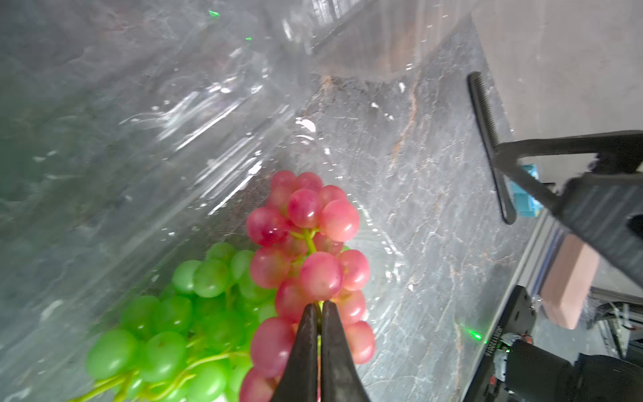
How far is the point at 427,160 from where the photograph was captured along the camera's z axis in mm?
261

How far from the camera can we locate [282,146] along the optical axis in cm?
17.9

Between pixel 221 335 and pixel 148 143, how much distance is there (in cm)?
11.4

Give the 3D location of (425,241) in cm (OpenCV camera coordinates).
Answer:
(12.0, 5.2, 25.7)

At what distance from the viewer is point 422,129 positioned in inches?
10.15

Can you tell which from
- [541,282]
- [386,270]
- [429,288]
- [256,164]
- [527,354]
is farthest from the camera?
[541,282]

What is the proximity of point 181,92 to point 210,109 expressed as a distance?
19 mm

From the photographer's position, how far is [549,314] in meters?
0.38

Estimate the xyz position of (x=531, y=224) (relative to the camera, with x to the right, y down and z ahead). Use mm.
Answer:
(357, 51, 380)

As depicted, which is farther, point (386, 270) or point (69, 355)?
point (386, 270)

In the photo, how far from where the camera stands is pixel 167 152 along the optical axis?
14.4cm

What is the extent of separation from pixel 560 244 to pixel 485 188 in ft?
0.82

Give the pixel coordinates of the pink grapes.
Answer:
(320, 275)

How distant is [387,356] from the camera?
22.7cm

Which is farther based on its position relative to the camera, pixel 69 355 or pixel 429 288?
pixel 429 288

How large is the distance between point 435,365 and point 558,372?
5.44 inches

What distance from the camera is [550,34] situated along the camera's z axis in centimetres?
32.0

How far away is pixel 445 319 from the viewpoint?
27.1 cm
